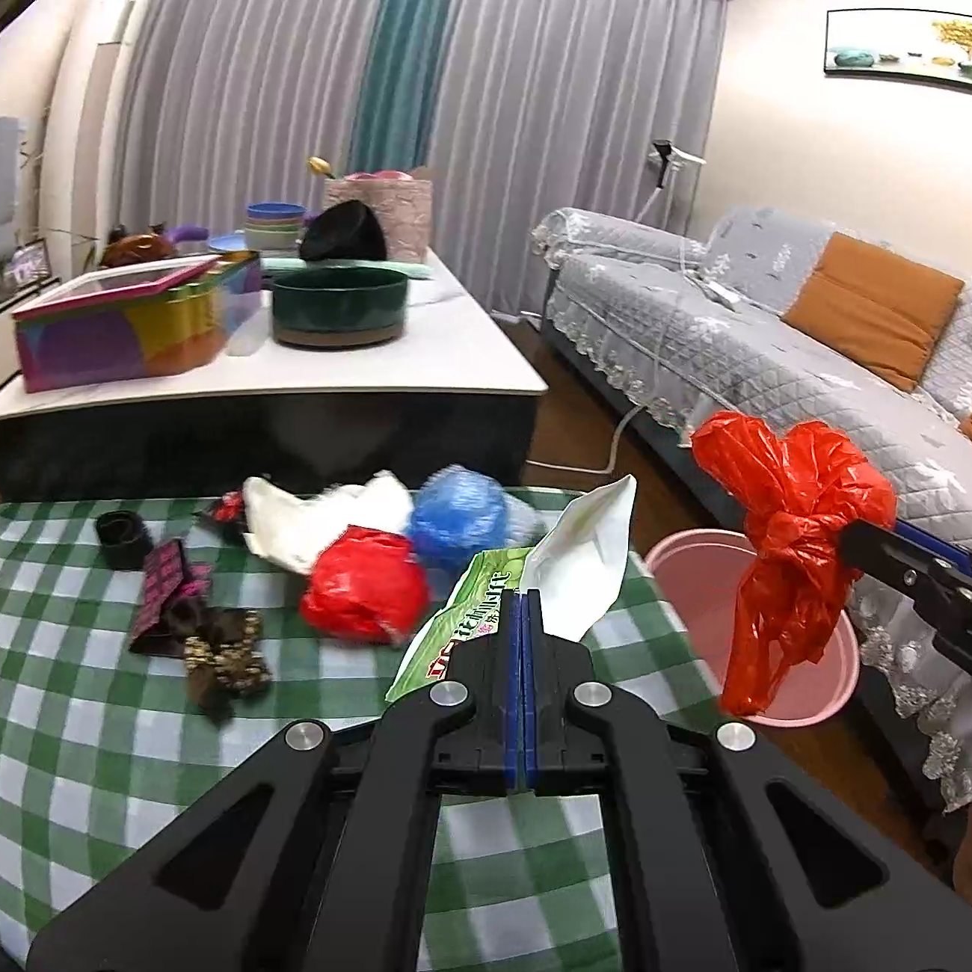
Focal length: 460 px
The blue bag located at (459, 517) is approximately 6.0 centimetres in width.
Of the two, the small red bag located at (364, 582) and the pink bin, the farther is the pink bin.
